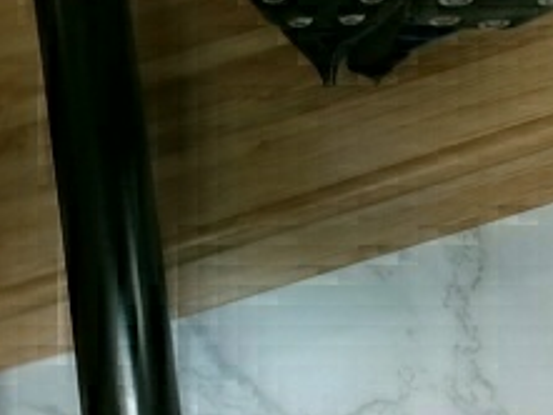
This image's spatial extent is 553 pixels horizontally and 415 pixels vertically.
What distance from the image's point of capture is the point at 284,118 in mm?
242

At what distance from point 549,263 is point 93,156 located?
15.5 cm

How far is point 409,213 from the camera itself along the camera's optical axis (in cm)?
24.4

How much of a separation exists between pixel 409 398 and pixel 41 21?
0.517ft

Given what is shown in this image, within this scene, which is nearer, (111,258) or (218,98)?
(111,258)

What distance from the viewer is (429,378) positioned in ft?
0.81

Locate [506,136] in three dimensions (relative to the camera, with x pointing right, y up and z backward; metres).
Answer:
(0.071, 0.022, -0.248)

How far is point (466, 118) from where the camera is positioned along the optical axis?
9.74 inches

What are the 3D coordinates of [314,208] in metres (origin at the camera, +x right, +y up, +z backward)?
(0.012, 0.000, -0.241)

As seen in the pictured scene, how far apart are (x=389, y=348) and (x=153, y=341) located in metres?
0.10

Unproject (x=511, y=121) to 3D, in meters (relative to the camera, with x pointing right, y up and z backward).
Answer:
(0.072, 0.027, -0.249)

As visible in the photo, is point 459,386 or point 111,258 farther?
point 459,386

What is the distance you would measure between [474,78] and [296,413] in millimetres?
119

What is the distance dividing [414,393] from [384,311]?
1.06 inches

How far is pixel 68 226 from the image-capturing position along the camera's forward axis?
0.559ft

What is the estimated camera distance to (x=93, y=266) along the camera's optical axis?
0.17 m

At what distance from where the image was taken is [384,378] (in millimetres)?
246

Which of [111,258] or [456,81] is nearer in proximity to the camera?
[111,258]

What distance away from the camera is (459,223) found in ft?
0.81

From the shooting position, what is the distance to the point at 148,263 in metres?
0.17

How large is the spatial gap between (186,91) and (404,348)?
0.11 metres
